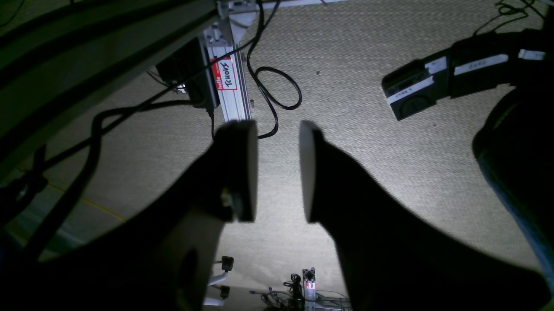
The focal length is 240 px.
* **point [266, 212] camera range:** 98.4 centimeters.
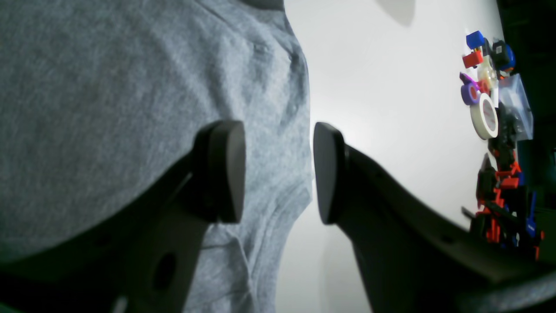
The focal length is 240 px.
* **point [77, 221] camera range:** 15.2 centimeters.
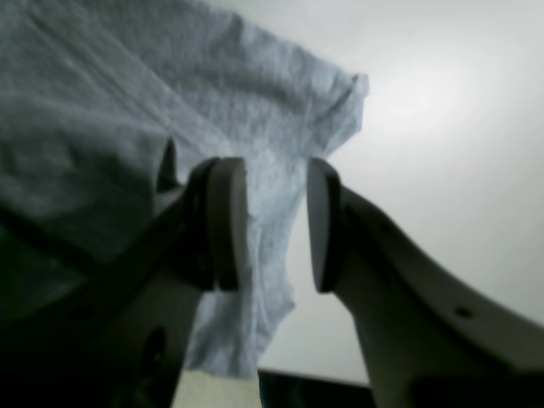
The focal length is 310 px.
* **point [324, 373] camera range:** 23.3 centimeters.
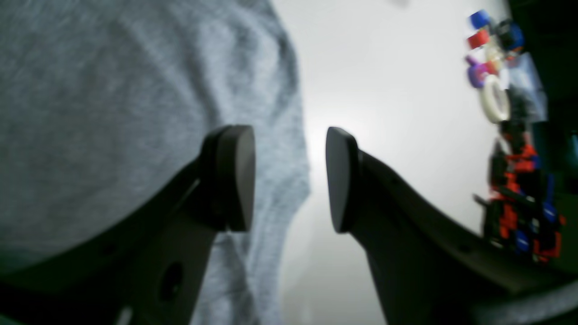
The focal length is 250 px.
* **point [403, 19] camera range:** 43.4 centimeters.
